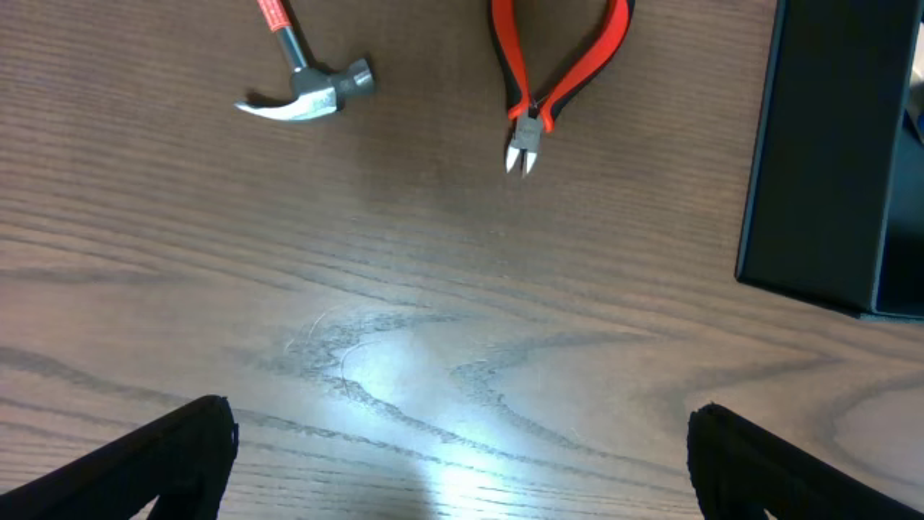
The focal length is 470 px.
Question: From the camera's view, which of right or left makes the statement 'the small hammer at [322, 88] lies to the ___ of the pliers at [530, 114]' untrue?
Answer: right

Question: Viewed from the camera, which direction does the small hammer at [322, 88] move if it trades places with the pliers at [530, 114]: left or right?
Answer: right

